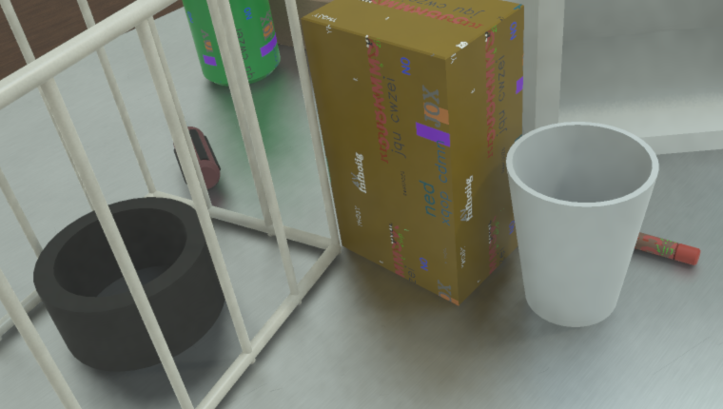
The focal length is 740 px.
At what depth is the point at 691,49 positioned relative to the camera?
1.941 ft

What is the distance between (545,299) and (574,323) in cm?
2.2

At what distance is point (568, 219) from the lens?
34.3 centimetres

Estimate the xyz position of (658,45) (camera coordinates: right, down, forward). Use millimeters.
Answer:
(245, -132, 604)

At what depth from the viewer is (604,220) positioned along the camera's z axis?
34.1 cm

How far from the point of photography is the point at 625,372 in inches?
14.67

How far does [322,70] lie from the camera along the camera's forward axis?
0.391 metres

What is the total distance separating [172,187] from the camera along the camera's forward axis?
0.553 meters

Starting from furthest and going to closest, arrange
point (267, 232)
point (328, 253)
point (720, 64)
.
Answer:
1. point (720, 64)
2. point (267, 232)
3. point (328, 253)

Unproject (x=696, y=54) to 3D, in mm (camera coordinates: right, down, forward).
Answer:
(268, -120, 585)

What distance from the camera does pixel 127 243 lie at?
46.8cm

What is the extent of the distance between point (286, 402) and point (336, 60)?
7.06 inches

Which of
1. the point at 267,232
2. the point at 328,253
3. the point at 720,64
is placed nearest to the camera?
the point at 328,253

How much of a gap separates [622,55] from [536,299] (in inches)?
11.29

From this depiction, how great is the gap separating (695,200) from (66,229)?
39.4cm

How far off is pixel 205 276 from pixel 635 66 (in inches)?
14.89

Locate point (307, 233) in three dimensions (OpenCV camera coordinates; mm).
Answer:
(-35, 19, 477)

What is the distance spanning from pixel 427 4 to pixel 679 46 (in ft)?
1.051

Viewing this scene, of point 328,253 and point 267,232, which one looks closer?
point 328,253

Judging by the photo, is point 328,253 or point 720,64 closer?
point 328,253

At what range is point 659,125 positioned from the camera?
51.4cm

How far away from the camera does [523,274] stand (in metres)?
0.404
